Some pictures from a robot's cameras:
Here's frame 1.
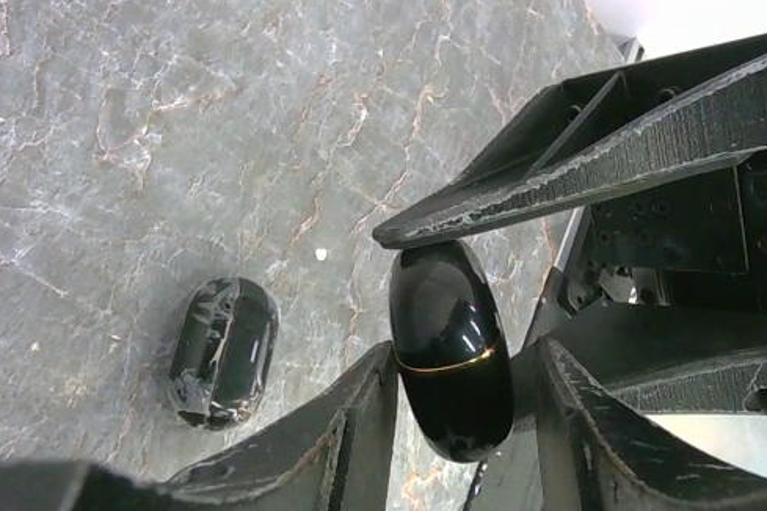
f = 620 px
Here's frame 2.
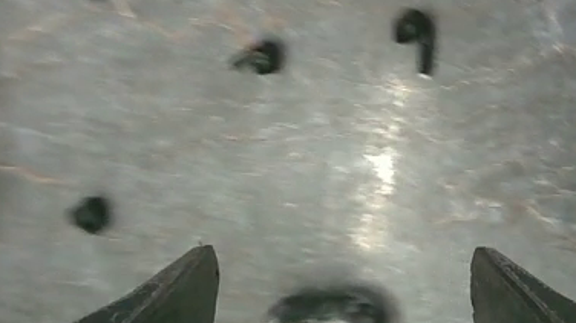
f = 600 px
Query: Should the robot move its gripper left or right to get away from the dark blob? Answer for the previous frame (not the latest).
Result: right
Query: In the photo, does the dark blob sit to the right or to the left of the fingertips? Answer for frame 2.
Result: right
